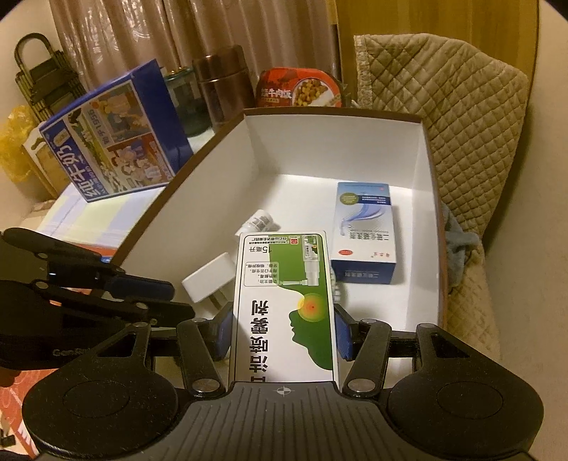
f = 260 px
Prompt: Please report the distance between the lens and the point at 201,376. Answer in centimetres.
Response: 6.1 centimetres

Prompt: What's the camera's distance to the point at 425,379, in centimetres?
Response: 5.5 centimetres

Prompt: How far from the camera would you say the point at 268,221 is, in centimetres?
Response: 32.3 centimetres

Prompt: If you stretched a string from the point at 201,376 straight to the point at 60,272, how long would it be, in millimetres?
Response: 141 millimetres

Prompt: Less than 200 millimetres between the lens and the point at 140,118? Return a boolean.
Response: False

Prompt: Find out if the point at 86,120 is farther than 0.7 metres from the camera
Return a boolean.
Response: False

